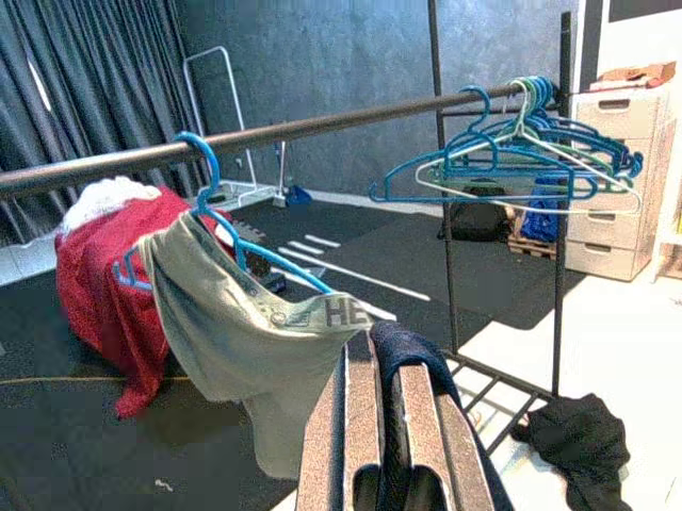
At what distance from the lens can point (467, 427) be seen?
3.06 inches

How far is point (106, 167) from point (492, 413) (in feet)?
3.879

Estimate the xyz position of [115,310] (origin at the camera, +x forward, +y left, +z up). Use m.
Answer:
(1.372, 0.739, -0.179)

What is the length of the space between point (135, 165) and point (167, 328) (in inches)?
5.70

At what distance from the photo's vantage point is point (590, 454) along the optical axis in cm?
98.6

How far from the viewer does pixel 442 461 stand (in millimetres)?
70

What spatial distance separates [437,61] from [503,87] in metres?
0.385

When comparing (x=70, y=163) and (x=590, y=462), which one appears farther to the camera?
(x=590, y=462)

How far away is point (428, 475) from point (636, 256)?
203.0 cm

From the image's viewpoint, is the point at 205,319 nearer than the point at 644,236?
Yes

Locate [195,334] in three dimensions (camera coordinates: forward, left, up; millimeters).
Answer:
(381, 133, -71)

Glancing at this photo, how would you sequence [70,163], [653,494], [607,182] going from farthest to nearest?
[653,494], [607,182], [70,163]

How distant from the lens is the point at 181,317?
378mm

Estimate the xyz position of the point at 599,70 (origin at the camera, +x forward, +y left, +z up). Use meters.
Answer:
(1.792, -1.066, 0.773)

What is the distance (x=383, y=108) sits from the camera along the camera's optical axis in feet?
1.689

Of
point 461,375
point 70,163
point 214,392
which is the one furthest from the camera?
point 461,375

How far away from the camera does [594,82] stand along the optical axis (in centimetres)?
181.5

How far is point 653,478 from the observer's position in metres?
1.003

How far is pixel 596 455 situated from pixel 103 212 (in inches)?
73.02

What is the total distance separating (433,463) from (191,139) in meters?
0.350

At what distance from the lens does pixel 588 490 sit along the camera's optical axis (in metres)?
0.950

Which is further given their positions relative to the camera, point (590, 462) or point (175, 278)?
point (590, 462)

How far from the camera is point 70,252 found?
164.0cm
